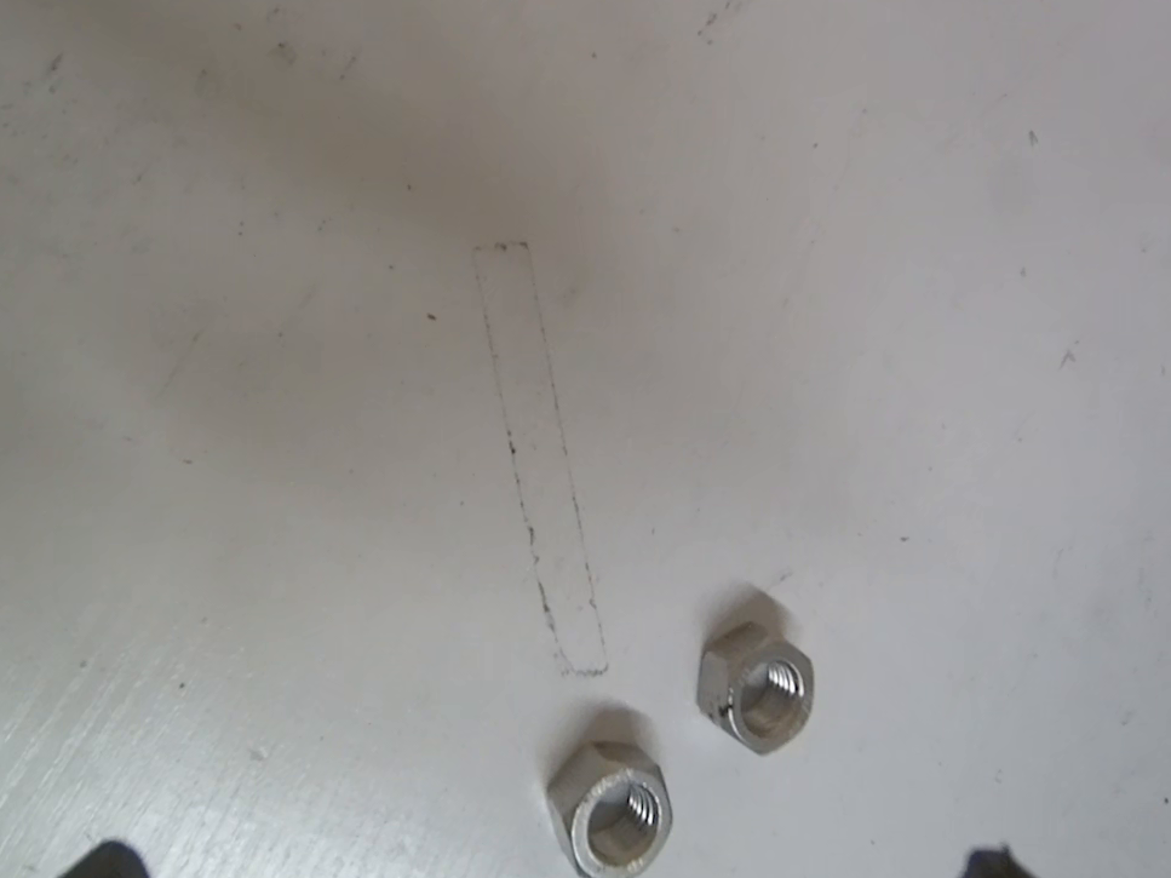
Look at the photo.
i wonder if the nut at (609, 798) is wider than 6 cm no
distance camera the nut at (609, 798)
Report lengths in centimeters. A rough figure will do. 18 cm
